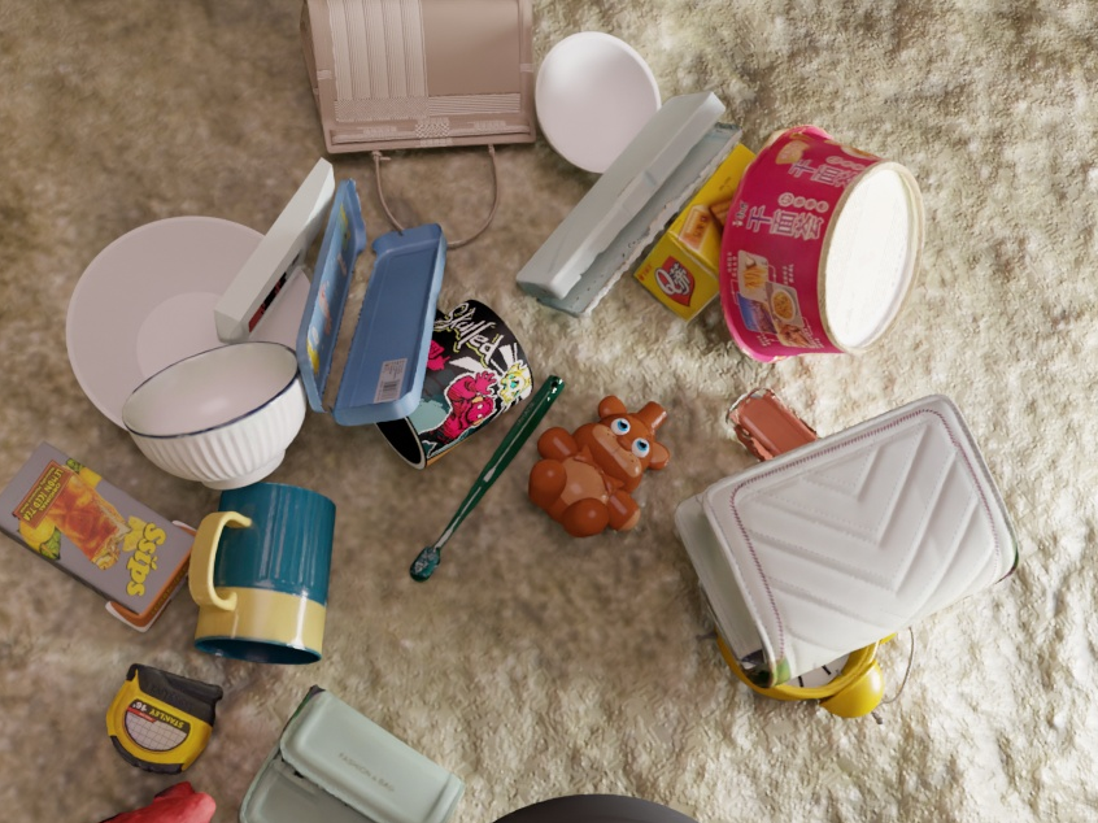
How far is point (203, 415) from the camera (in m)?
0.742
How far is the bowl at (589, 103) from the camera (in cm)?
94.9
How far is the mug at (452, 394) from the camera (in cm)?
85.5
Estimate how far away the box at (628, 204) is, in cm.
90.6
